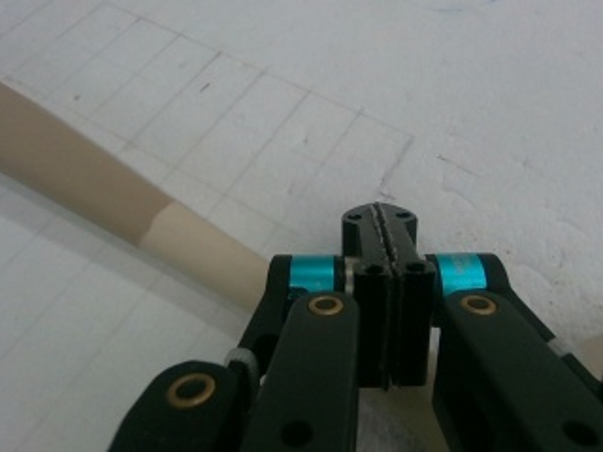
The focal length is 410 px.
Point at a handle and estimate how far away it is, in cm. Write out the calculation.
Position in the image: (55, 161)
Edges: (76, 212), (110, 153)
Apparent span = sqrt((110 - 76)^2 + (212 - 153)^2) = 68 px
Real span ≈ 2.1 cm
Distance = focal length * real span / apparent span = 410 * 2.1 / 68 = 12.7 cm
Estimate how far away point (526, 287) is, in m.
0.109
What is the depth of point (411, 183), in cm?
12.4
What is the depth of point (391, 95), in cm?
14.0
